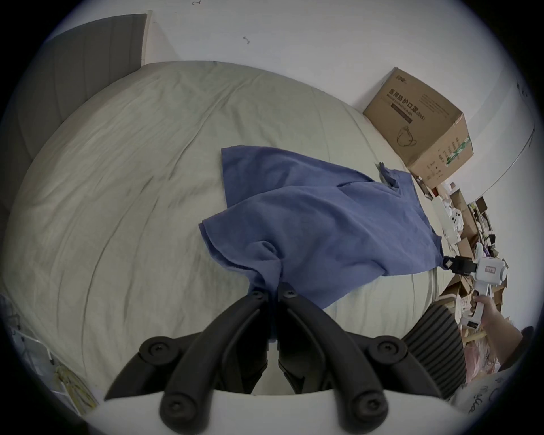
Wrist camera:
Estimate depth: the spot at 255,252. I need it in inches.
5.6 in.
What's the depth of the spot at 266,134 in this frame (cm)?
28.2 cm.
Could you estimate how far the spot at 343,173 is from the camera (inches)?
10.7 in.
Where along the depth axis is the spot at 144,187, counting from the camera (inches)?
6.1 in.
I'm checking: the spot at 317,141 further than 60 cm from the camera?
No.
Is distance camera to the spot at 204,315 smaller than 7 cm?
No.
